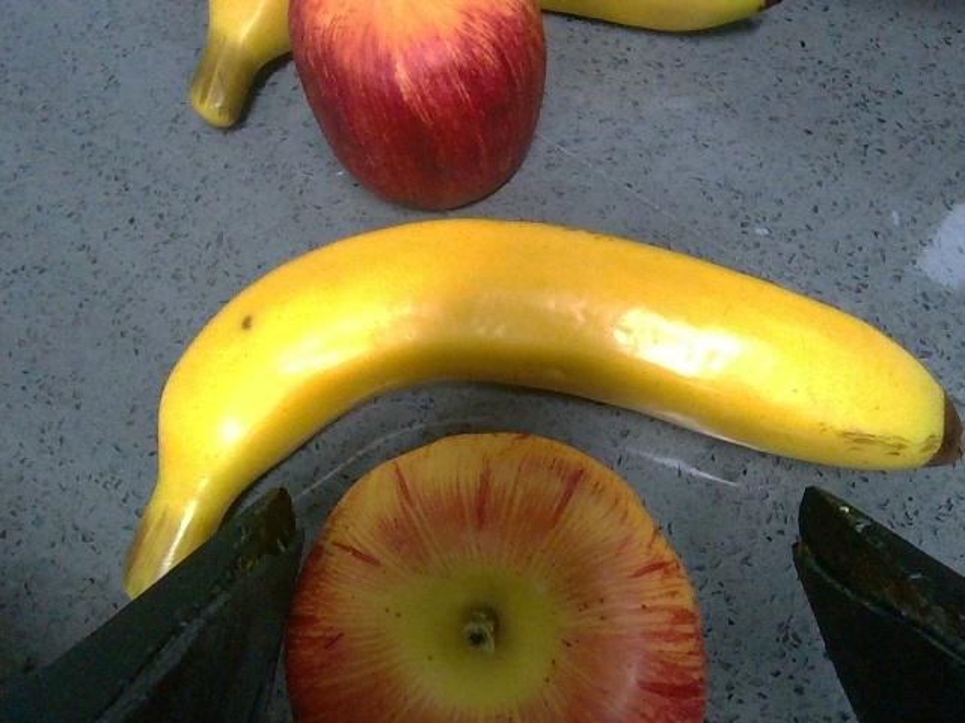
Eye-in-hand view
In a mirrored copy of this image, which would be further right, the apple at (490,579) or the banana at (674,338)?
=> The apple
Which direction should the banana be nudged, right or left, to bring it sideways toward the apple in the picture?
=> Left
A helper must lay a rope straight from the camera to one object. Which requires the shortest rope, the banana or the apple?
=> The apple
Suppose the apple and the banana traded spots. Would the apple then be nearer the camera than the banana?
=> No
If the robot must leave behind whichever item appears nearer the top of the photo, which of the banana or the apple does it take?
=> The apple
